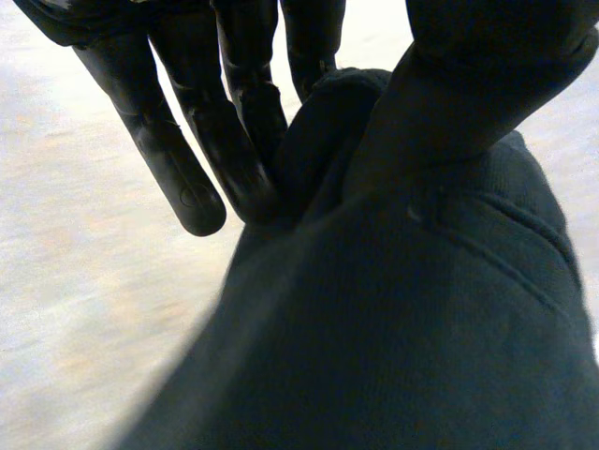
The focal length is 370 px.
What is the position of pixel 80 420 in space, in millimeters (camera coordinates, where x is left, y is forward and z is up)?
(308, 509, -269)

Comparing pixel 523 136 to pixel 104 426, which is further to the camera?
pixel 523 136

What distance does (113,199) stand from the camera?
565 mm

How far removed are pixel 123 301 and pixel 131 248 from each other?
79 mm

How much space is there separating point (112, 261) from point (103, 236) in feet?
0.132

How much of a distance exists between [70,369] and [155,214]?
0.251m

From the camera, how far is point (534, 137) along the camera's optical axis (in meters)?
0.703

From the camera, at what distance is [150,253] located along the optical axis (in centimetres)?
55.9

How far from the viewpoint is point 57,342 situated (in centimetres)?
52.0

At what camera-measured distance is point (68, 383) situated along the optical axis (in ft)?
1.686

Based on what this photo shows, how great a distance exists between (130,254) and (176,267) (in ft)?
0.233

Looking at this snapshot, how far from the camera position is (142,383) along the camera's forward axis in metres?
0.525

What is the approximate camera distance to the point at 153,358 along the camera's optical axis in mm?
533

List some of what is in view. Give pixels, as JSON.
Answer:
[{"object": "shorts", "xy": [421, 328]}]

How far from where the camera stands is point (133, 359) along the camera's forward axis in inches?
20.83

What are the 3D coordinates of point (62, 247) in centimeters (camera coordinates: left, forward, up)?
(35.4, 54.2, -2.9)
